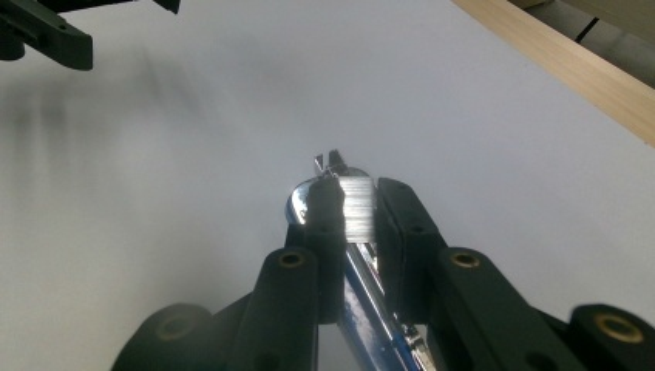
What distance separates the short silvery ribbed strip located at (356, 206) from the camera?
9 cm

What depth would a depth sensor at the camera report for pixel (416, 142)?
25 cm

Distance of pixel (136, 142) from the lens?
26 cm

Please determine how far apart the short silvery ribbed strip located at (356, 206) and pixel (136, 142) are.
23 cm

